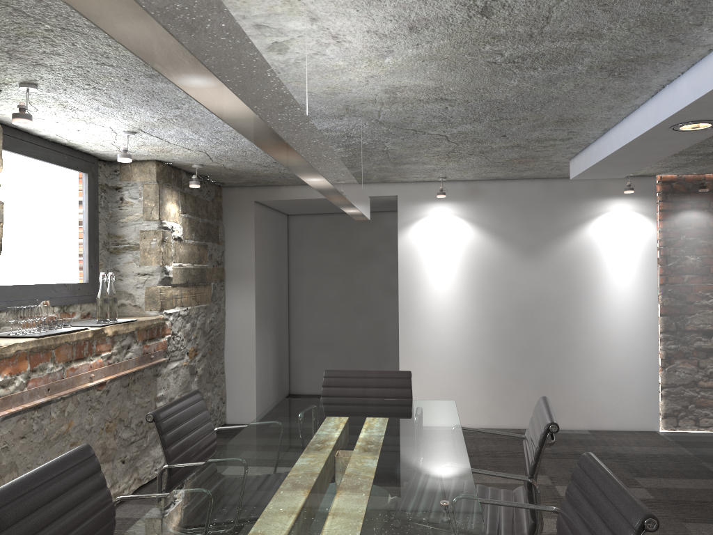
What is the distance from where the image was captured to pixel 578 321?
207 inches

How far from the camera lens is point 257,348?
5.62m

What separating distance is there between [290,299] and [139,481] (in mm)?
3248

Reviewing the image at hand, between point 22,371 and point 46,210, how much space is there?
1.22 metres

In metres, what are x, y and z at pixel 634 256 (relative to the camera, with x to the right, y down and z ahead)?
(2.35, -0.10, 5.21)

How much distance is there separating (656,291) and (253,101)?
4.99m

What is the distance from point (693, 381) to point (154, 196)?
13.4 feet

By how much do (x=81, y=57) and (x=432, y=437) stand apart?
6.36ft

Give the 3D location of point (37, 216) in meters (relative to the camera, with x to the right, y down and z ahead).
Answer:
(-1.82, -0.29, 3.53)

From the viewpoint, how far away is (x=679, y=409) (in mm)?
4777

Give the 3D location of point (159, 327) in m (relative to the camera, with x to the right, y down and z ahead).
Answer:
(-1.34, 0.41, 4.19)

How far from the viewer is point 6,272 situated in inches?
128

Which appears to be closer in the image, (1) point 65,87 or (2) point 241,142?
(1) point 65,87

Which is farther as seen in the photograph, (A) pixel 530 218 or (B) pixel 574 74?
(A) pixel 530 218

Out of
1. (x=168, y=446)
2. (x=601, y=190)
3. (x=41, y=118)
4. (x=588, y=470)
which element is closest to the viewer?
(x=588, y=470)

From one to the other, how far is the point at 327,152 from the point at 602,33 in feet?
3.43

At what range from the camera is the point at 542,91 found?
272cm

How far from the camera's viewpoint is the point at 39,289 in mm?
3491

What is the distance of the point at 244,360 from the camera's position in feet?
18.3

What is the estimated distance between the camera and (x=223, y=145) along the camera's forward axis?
12.5 ft

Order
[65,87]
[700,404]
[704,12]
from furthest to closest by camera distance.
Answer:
[700,404] → [65,87] → [704,12]

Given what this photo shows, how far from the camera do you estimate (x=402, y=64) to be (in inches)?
92.7

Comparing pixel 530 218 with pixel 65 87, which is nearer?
pixel 65 87
